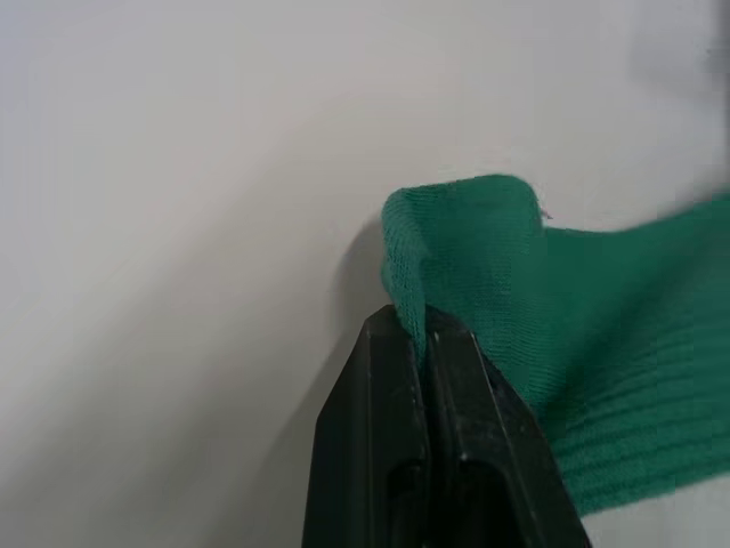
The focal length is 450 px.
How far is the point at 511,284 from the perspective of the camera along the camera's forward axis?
0.10m

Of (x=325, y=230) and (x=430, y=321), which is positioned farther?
(x=325, y=230)

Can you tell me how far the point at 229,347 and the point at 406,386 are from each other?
2.11 inches

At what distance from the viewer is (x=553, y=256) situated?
11.2 centimetres

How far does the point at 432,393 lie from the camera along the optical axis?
0.218 feet

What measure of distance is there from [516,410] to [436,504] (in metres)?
0.02

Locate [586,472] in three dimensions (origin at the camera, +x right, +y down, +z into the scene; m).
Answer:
(0.041, 0.036, 0.081)

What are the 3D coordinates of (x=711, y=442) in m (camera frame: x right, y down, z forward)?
(0.065, 0.032, 0.083)

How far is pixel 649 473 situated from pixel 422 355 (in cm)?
5.0

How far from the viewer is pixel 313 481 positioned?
0.06 metres

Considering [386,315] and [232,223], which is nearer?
[386,315]

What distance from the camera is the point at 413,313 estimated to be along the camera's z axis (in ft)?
0.25

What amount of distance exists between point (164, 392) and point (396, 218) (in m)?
0.06

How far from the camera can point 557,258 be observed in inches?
4.42

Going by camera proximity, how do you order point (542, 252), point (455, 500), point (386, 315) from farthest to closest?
point (542, 252)
point (386, 315)
point (455, 500)

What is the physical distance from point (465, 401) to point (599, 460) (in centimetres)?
3.9

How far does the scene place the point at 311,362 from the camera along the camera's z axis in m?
0.10

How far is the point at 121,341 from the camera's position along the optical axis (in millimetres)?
97

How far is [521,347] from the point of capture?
9.6cm

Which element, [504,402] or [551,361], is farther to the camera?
[551,361]

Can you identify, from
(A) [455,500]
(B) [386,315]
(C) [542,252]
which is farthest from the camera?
(C) [542,252]

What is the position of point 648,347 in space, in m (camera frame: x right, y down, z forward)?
(0.063, 0.016, 0.097)
